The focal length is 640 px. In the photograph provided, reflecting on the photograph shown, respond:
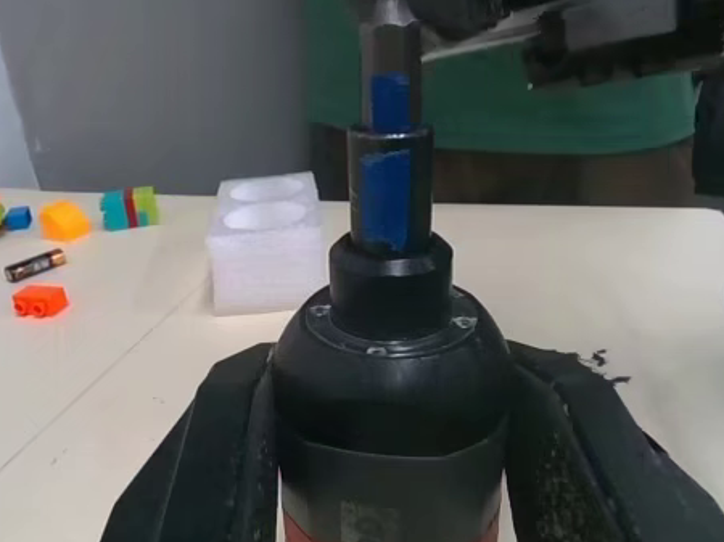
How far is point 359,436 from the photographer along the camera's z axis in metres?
0.07

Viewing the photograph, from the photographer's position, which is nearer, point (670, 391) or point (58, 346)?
point (670, 391)

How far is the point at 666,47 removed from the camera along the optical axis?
12.0cm

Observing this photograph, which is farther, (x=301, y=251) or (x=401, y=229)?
(x=301, y=251)

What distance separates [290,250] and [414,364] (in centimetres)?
35.8

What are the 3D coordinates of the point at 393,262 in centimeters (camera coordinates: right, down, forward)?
(0.4, -0.1, 7.3)

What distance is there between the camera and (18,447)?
0.32m

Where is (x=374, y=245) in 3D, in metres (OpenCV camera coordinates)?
(0.001, -0.003, 0.073)

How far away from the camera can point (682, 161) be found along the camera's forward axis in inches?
27.27

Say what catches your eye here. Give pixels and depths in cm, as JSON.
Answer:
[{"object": "electric screwdriver", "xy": [385, 446], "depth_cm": 7.2}]

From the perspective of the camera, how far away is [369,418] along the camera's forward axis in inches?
2.81

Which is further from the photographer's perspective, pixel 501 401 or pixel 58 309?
pixel 58 309

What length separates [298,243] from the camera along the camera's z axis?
424mm

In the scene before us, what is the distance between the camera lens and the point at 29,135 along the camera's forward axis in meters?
0.90

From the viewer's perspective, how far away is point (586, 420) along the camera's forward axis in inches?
2.80

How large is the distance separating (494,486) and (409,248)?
0.112 ft
